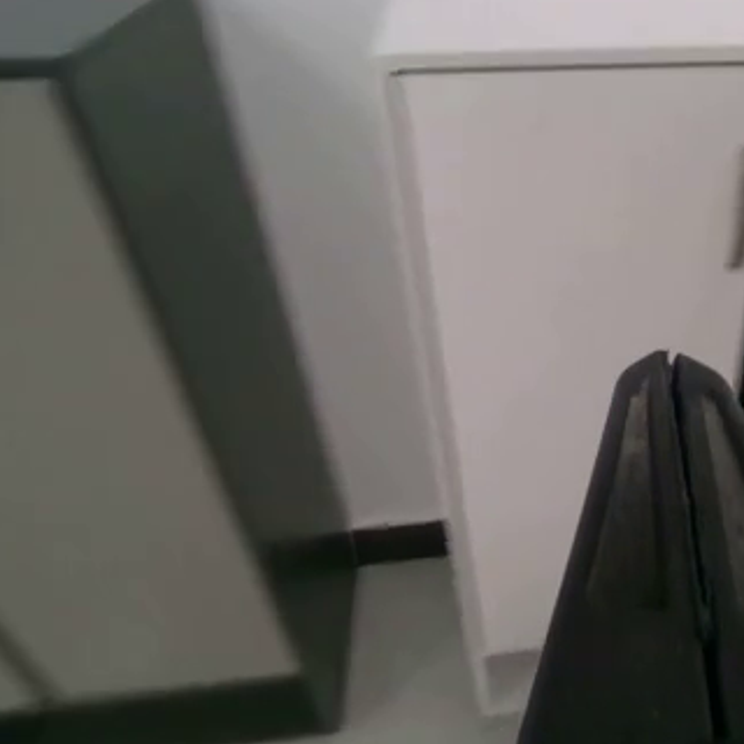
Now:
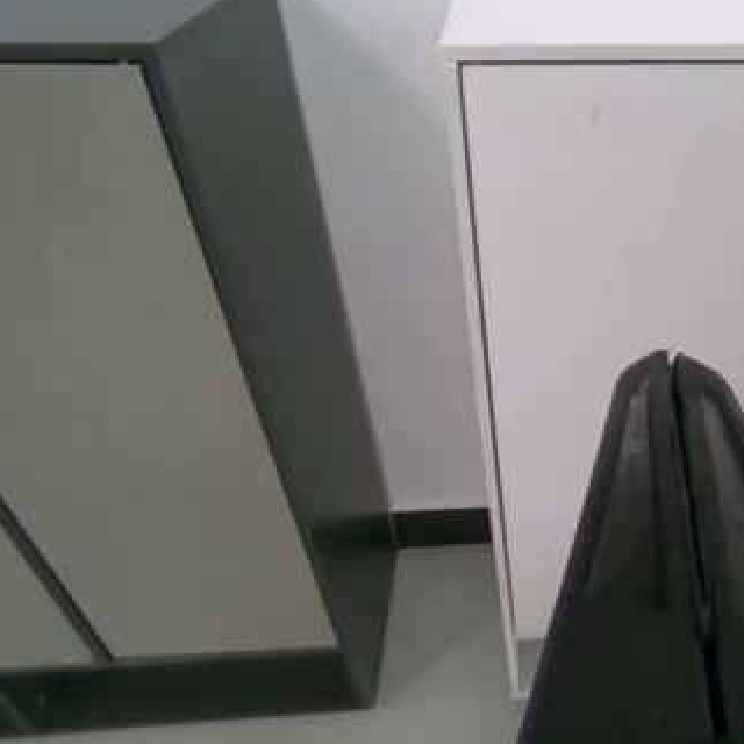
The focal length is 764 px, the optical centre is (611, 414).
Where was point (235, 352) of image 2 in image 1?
[173, 376]
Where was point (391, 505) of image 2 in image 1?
[351, 522]
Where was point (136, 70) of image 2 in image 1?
[46, 87]
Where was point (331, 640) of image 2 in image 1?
[291, 666]
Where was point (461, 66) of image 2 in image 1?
[401, 74]
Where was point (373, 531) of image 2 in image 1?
[332, 549]
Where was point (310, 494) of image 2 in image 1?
[261, 518]
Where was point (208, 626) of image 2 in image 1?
[159, 659]
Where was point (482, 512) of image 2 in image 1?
[438, 525]
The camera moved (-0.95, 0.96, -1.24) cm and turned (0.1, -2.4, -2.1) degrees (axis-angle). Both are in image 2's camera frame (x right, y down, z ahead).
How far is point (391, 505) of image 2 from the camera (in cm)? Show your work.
Same point in image 1: (351, 522)
Lens distortion: small
With the camera's turn undone = (351, 522) rotated by (-0.1, 2.4, 2.1) degrees = (382, 513)
Disparity in x = 382 - 391 = -9 px, too small to triangulate
Depth ≈ 106.5 cm
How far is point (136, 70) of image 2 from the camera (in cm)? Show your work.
Same point in image 1: (46, 87)
Lens distortion: too large to triangulate
Depth ≈ 45.9 cm
